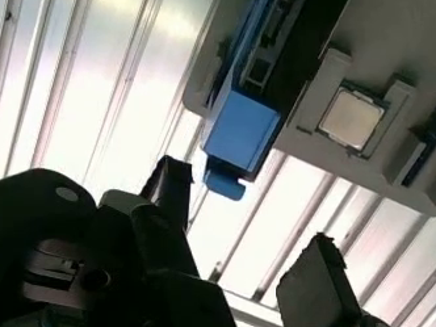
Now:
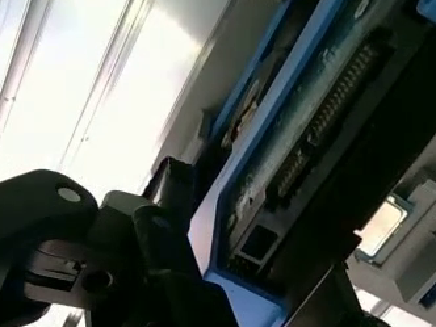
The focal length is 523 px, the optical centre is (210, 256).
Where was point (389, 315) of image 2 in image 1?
[383, 208]
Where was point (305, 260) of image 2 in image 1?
[288, 83]
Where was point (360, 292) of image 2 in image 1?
[356, 188]
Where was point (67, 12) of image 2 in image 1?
out of view
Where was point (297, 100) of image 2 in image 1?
out of view
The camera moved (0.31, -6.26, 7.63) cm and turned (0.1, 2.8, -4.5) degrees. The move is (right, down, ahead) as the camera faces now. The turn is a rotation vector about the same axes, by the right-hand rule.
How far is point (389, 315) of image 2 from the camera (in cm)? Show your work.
Same point in image 1: (383, 208)
Lens distortion: small
With the camera's turn undone = (383, 208) rotated by (-0.1, -2.8, 4.5) degrees = (358, 222)
Parallax in y = 222 - 315 = -93 px
Pixels from centre = 222 - 256 = -34 px
Depth = (focal length × move down - pixels from centre × move ahead) / parallax = (523 × (-6.26) - (-34) × 7.63) / (-93) = (-3273.98 - (-259.42)) / (-93) = -3014.56 / (-93) = 32.4 cm
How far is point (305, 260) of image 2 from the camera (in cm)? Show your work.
Same point in image 1: (288, 83)
Lens distortion: small
With the camera's turn undone = (288, 83) rotated by (-0.1, -2.8, 4.5) degrees = (275, 91)
Parallax in y = 91 - 260 = -169 px
Pixels from centre = 91 - 256 = -165 px
Depth = (focal length × move down - pixels from centre × move ahead) / parallax = (523 × (-6.26) - (-165) × 7.63) / (-169) = (-3273.98 - (-1258.95)) / (-169) = -2015.03 / (-169) = 11.9 cm
